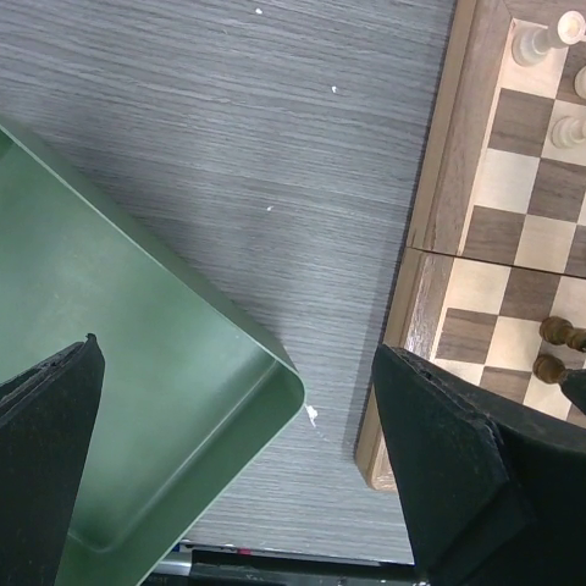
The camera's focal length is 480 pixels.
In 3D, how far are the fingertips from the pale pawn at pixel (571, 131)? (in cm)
roughly 21.4 centimeters
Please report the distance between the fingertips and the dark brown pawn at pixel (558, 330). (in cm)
roughly 20.2 centimeters
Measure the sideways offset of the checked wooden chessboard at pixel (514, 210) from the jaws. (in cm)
14.5 centimeters right
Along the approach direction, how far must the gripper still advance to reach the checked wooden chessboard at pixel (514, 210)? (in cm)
roughly 11.5 centimeters
